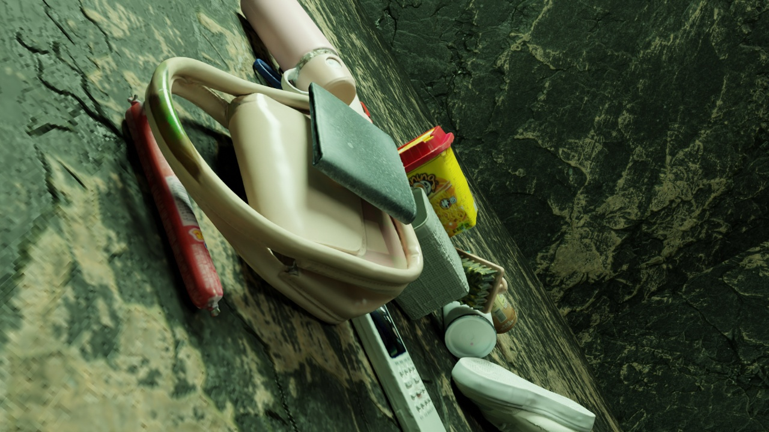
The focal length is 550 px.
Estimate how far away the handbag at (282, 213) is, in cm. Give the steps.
Edge pixels: (177, 57), (375, 309)
Physical size parallel to the image plane ≈ 24.1 cm
Size in pixels = √((375 - 177)² + (309 - 57)²) = 320 px
Depth = focal length × physical size / size in pixels = 550 × 24.1 / 320 = 41.4 cm
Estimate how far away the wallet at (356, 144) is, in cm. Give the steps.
Edge pixels: (312, 83), (411, 222)
Physical size parallel to the image plane ≈ 14.1 cm
Size in pixels = √((411 - 312)² + (222 - 83)²) = 171 px
Depth = focal length × physical size / size in pixels = 550 × 14.1 / 171 = 45.4 cm
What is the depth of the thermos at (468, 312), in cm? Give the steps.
Edge pixels: (469, 253), (459, 358)
Physical size parallel to the image plane ≈ 15.5 cm
Size in pixels = √((469 - 459)² + (358 - 253)²) = 105 px
Depth = focal length × physical size / size in pixels = 550 × 15.5 / 105 = 81.2 cm
